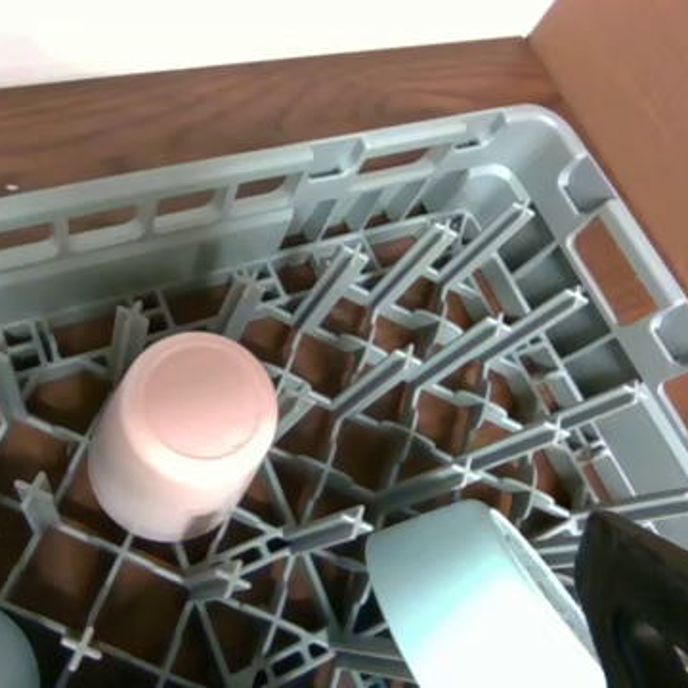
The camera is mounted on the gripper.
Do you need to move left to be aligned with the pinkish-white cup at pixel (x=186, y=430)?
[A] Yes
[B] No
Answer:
A
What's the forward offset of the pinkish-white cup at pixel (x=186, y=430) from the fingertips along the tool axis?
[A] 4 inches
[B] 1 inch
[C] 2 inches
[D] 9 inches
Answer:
A
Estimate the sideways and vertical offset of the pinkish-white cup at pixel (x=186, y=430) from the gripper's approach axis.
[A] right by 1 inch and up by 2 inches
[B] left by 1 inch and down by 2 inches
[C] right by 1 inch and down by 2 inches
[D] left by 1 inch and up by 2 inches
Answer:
B
